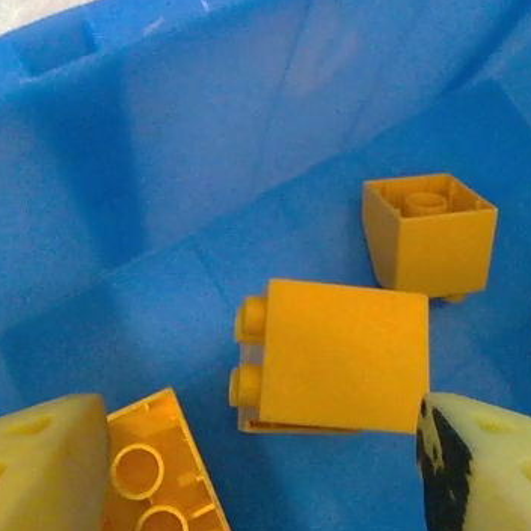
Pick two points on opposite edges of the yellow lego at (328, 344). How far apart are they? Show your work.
Actual size: about 3.2 cm
Edges: (328, 429), (329, 283)
Apparent size = sqrt((329 - 328)^2 + (429 - 283)^2) = 146 px
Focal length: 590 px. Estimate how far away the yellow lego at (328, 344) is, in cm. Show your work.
Depth = focal length * actual size / apparent size = 590 * 3.2 / 146 = 12.9 cm
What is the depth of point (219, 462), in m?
0.177
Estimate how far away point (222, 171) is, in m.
0.170
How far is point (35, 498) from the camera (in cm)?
6.6
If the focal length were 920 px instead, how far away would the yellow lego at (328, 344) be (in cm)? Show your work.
Depth = focal length * actual size / apparent size = 920 * 3.2 / 146 = 20.2 cm
